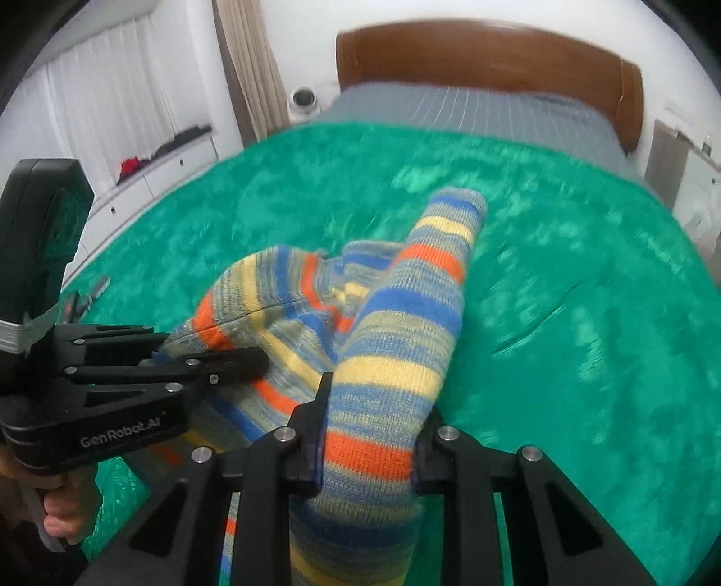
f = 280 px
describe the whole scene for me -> black grippers are holding up a knitted cloth item with blue, yellow, orange and grey stripes over a bed with a shiny green cover. behind it there's a wooden headboard and some grey bedding, with curtains and a white cabinet off to the left. a hand is partly visible at the lower left, on the other gripper.
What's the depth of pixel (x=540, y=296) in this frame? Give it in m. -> About 0.243 m
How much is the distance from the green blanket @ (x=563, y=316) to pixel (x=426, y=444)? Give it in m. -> About 0.229 m
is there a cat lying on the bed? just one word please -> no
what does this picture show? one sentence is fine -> a striped knit item being held by two black grippers above a green-covered bed in a bedroom.
